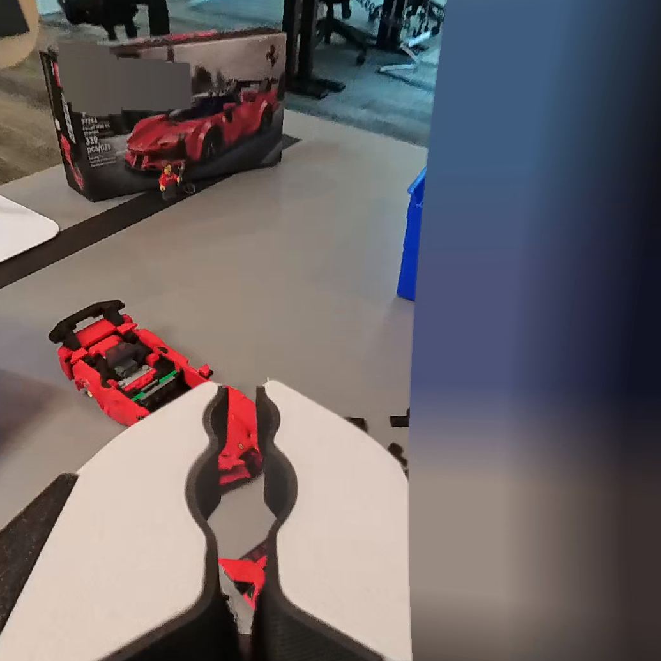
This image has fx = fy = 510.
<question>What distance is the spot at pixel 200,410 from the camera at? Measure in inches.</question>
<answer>4.3 in</answer>
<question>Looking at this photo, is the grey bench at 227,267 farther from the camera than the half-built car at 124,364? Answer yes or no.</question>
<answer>Yes</answer>
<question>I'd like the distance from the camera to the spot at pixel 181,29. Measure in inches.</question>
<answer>170.6 in</answer>
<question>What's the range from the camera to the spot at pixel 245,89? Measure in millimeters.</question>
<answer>663 mm</answer>
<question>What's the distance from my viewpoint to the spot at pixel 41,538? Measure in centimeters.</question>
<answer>7.1 cm</answer>
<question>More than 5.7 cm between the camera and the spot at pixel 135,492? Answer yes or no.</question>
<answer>Yes</answer>
